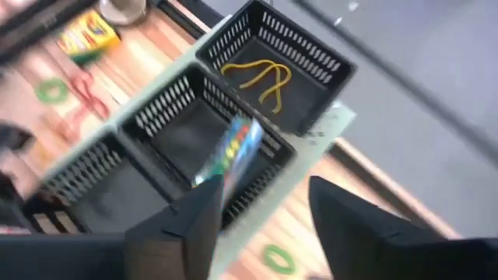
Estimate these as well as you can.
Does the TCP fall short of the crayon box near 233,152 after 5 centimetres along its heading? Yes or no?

Yes.

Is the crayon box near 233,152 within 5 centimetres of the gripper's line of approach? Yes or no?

Yes.

